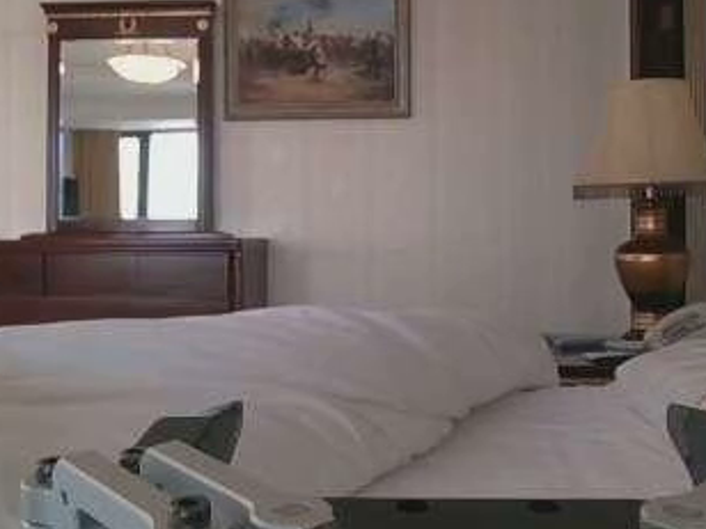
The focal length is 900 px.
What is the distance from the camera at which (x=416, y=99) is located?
362.8 centimetres

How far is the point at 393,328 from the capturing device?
1273 mm

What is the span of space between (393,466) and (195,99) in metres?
2.73

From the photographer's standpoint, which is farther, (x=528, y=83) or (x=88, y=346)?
(x=528, y=83)

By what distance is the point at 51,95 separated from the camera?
3712 millimetres

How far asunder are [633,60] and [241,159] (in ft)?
5.34

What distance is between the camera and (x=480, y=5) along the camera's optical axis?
358.5cm

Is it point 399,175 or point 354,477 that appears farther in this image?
point 399,175

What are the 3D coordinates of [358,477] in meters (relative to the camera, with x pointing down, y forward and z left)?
(0.258, 1.110, -0.009)

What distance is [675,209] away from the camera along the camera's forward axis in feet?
8.91

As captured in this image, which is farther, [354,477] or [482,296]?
[482,296]

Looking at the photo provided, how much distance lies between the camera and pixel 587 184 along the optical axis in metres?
2.38

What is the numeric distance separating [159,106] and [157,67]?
159 mm

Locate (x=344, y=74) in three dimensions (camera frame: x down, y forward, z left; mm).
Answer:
(-778, 3646, 30)

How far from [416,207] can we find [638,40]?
109.8 cm

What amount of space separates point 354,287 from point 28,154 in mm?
1455

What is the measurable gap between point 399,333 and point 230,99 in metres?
2.61

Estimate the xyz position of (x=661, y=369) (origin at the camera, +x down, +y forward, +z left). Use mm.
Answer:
(182, 1533, -534)

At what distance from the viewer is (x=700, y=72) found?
2.55 m

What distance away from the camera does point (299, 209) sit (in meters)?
3.69

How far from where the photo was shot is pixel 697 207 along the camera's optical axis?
2624mm
